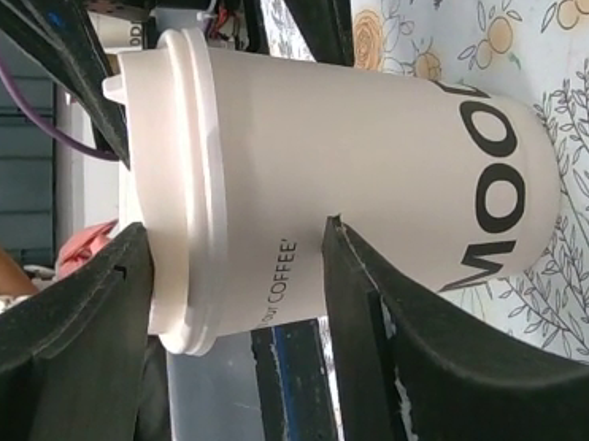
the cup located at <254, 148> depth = 142 millimetres
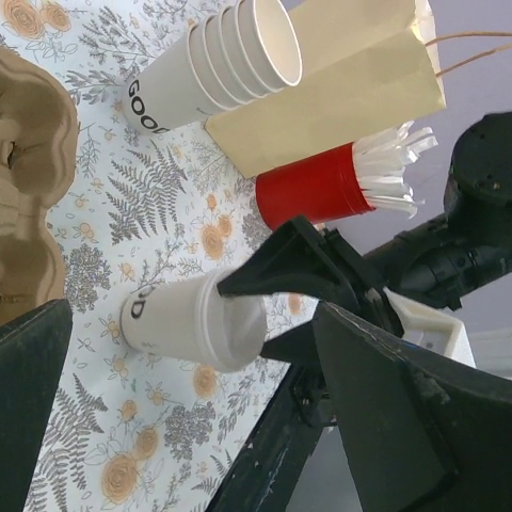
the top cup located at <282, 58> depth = 397 millimetres
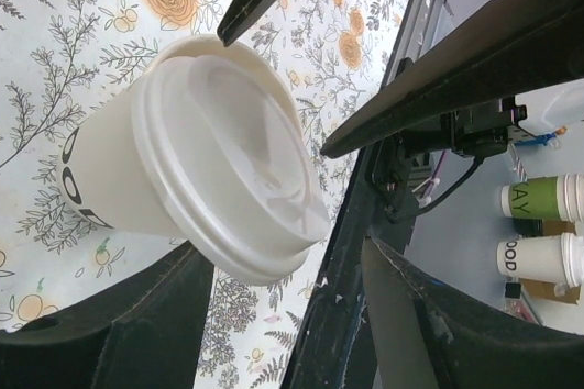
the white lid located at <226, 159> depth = 121 millimetres
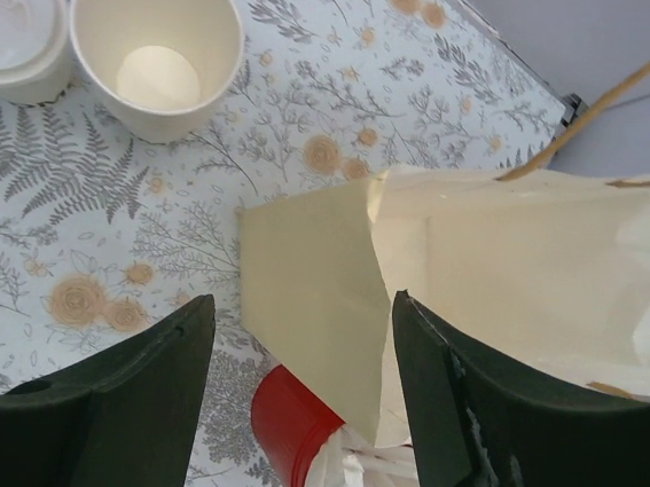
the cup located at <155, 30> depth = 307 millimetres
